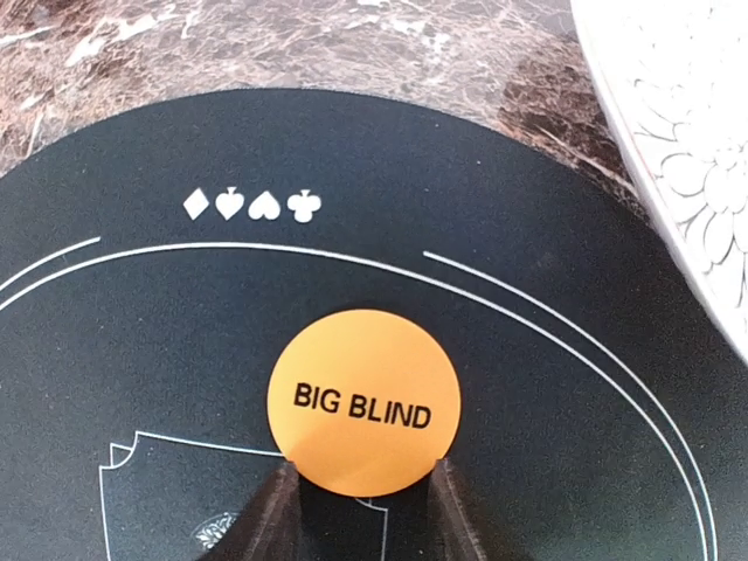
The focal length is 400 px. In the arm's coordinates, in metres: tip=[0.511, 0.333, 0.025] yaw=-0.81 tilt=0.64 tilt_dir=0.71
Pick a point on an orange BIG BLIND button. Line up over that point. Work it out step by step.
Orange BIG BLIND button: at (365, 390)
Where the gripper would land: (364, 482)
Offset right in the picture ≈ 0.000 m
Offset up in the picture ≈ 0.025 m
Picture right, in the arm's axes = (cos(yaw), sin(yaw)) = (cos(-0.81), sin(-0.81)) = (0.689, -0.724)
Picture up, in the arm's axes = (-sin(yaw), cos(yaw)) = (0.724, 0.689)
Move = offset right × picture right + offset up × picture up = 0.000 × (0.689, -0.724) + 0.025 × (0.724, 0.689) = (0.018, 0.017) m
New position = tip + move = (0.511, 0.333) + (0.018, 0.017) = (0.529, 0.350) m
Length of the move = √(0.018² + 0.017²) = 0.025 m
Lined up already (within 0.02 m)? 0.025 ≥ 0.02, so no
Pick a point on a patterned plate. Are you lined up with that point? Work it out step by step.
Patterned plate: at (666, 59)
Where the gripper would land: (364, 482)
Offset right in the picture ≈ 0.130 m
Offset up in the picture ≈ 0.148 m
Picture right, in the arm's axes = (cos(yaw), sin(yaw)) = (cos(-0.81), sin(-0.81)) = (0.689, -0.724)
Picture up, in the arm's axes = (-sin(yaw), cos(yaw)) = (0.724, 0.689)
Move = offset right × picture right + offset up × picture up = 0.130 × (0.689, -0.724) + 0.148 × (0.724, 0.689) = (0.197, 0.008) m
New position = tip + move = (0.511, 0.333) + (0.197, 0.008) = (0.708, 0.341) m
Length of the move = √(0.197² + 0.008²) = 0.197 m
Lined up (within 0.02 m)? 0.197 ≥ 0.02, so no
